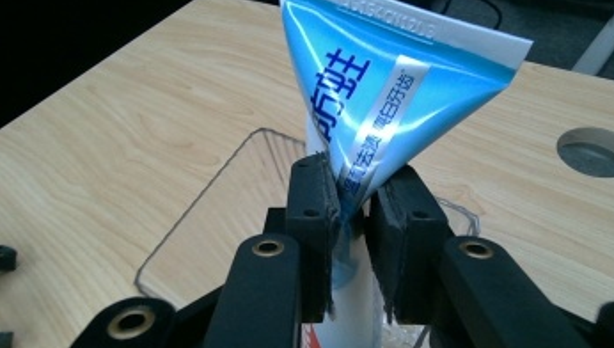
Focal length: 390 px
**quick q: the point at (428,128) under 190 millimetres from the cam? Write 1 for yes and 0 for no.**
1

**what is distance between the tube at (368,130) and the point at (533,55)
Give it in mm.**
1419 millimetres.

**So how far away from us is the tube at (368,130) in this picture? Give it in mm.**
87 millimetres.

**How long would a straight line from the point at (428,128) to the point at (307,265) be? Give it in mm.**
39 millimetres.

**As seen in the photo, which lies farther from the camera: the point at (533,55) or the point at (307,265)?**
The point at (533,55).

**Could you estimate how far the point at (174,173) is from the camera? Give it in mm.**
349 millimetres.

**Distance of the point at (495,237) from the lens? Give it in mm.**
247 millimetres.

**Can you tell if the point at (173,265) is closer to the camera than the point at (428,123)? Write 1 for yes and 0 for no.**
0

